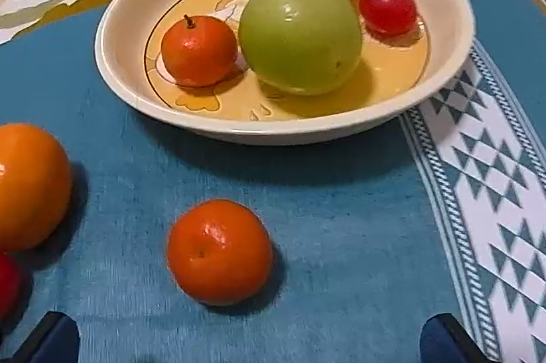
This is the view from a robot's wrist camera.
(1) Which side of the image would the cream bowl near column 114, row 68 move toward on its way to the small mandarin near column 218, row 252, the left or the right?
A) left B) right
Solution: B)
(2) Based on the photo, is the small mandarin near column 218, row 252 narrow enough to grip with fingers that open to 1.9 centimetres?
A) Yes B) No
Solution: B)
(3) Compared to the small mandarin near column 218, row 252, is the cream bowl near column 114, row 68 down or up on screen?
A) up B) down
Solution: A)
